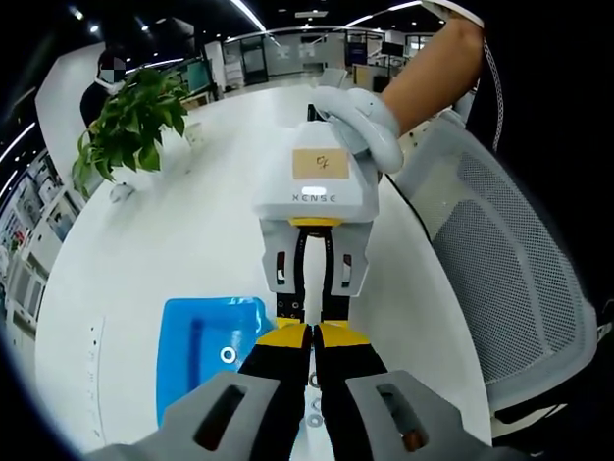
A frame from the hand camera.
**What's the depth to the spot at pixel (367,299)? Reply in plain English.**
The estimated depth of the spot at pixel (367,299) from the camera is 23.2 centimeters.

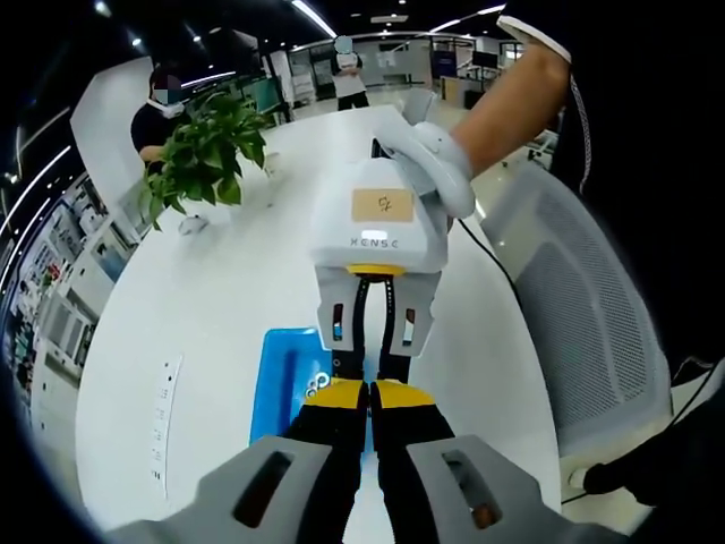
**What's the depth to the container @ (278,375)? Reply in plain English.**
The estimated depth of the container @ (278,375) from the camera is 27.3 centimeters.

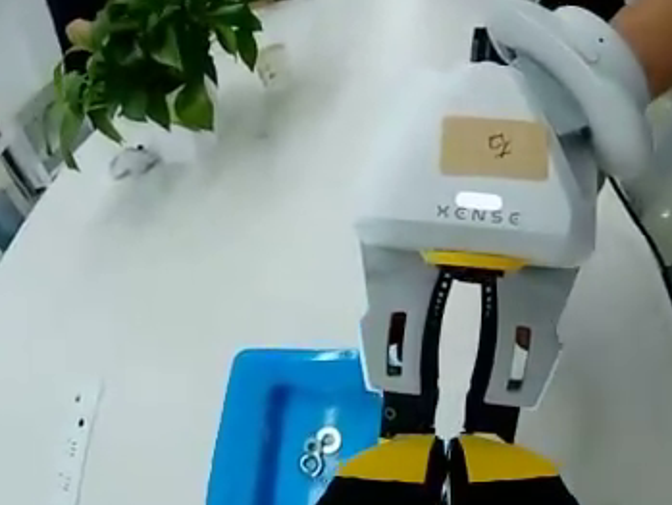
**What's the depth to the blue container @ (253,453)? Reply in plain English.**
The estimated depth of the blue container @ (253,453) from the camera is 28.1 centimeters.

